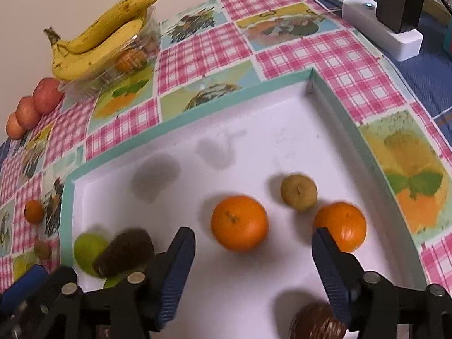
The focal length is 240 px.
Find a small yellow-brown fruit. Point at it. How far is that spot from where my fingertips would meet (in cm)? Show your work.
Where the fingertips would meet: pixel (253, 236), depth ≈ 12.9 cm
Small yellow-brown fruit: pixel (298, 192), depth ≈ 15.7 cm
Ahead = object depth - fingertip depth = 15.7 - 12.9 = 2.8 cm
Right of the fingertips ≈ 3.0 cm
Down from the fingertips ≈ -2.2 cm
Total distance = √(ahead² + right² + down²) = √(2.8² + 3.0² + (-2.2)²) = 4.7 cm
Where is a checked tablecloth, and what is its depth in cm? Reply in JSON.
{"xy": [291, 33], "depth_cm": 25.4}
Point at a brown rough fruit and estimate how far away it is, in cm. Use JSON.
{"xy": [317, 331], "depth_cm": 11.0}
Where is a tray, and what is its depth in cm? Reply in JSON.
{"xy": [315, 106], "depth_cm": 20.8}
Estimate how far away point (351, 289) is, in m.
0.068
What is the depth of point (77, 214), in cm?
21.5
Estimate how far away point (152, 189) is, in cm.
21.1
